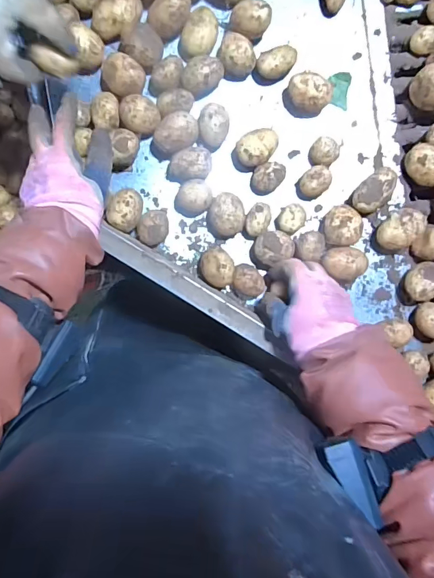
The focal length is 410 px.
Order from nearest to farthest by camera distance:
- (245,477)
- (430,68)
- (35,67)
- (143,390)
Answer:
(245,477) < (143,390) < (35,67) < (430,68)

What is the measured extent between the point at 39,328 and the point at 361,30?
1.714 feet

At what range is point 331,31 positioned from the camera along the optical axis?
513 millimetres

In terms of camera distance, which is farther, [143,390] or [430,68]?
[430,68]

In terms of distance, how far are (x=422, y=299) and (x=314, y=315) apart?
174mm

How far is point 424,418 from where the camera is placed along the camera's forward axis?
37.4 cm

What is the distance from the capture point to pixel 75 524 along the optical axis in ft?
0.594

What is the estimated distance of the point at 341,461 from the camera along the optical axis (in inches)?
13.94

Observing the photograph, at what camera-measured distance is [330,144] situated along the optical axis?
49.7cm

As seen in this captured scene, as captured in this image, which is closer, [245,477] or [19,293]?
[245,477]

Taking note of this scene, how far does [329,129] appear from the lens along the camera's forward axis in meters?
0.525

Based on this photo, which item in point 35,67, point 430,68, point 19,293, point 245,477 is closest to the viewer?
point 245,477

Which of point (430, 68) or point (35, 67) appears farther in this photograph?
point (430, 68)

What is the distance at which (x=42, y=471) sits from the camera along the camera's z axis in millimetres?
226

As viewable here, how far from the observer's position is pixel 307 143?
0.527 metres

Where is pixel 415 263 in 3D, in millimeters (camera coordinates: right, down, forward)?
(259, -34, 535)

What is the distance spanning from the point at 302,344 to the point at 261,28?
1.219 feet

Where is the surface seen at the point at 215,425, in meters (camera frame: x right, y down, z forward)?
(-0.001, 0.084, 0.262)

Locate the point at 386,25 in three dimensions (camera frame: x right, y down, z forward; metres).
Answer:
(0.216, -0.336, 0.507)

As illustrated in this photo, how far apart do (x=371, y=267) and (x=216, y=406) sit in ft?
1.128

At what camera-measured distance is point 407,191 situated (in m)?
0.532

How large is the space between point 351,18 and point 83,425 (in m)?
0.558

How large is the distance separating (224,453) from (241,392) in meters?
0.116
